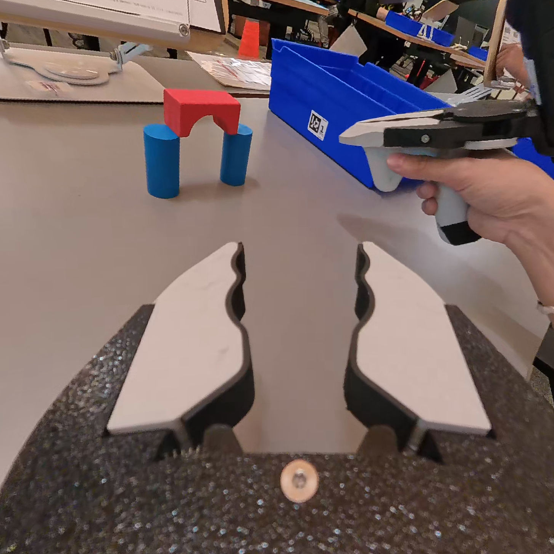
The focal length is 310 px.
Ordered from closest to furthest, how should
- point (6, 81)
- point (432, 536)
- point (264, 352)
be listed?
point (432, 536)
point (264, 352)
point (6, 81)

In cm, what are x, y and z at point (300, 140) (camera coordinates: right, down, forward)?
(3.9, -22.0, 49.0)

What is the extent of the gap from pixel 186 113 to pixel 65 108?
0.221 m

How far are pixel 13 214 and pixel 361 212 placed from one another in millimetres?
337

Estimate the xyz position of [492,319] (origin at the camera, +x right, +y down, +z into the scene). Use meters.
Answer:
(0.220, 0.043, 0.296)

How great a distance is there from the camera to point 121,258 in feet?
0.818

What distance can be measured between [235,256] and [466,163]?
0.694 ft

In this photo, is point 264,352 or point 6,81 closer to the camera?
point 264,352

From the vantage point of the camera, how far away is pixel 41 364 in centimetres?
18.6

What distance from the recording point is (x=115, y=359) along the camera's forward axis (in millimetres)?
78

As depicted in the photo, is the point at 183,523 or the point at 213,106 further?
the point at 213,106

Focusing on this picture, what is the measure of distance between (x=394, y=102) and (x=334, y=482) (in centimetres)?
64.8

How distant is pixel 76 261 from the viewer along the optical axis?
0.238 metres

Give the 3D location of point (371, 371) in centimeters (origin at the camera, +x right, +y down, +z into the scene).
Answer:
(2.2, 2.2, 7.0)

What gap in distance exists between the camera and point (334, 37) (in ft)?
11.965

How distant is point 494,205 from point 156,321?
0.841ft

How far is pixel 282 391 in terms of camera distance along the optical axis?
0.202m

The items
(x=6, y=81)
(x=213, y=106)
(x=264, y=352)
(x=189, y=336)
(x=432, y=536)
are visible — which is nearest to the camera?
(x=432, y=536)

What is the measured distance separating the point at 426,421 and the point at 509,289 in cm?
37.0

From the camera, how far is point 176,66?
23.14 inches

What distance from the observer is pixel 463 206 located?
0.260 meters

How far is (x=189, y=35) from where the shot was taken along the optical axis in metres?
0.374

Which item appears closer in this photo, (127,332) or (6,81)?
(127,332)
